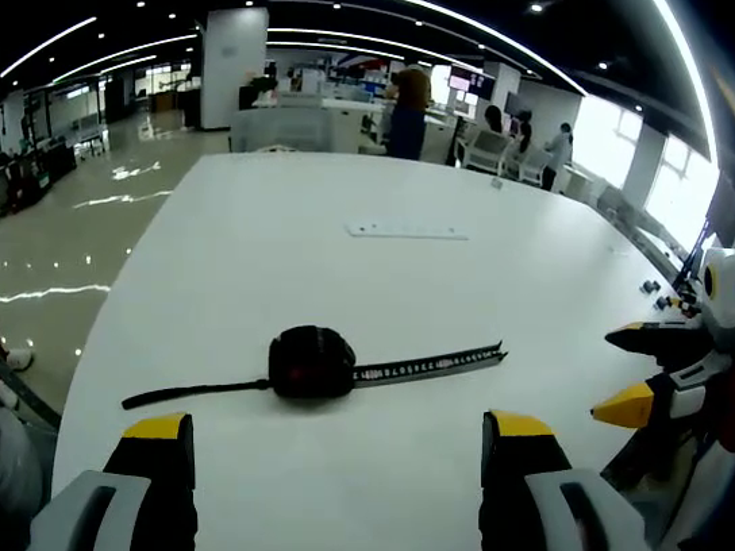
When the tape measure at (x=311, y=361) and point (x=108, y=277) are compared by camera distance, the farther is point (x=108, y=277).
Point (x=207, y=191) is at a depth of 25.4 inches.
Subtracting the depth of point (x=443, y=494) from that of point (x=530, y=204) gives 32.7 inches.
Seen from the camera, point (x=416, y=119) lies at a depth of 110.5 inches.
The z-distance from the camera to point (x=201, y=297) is 14.7 inches.
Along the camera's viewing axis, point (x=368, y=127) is 129.0 inches out.
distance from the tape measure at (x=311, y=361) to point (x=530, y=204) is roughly 45.8 inches
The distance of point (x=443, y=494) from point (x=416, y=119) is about 128.7 inches.
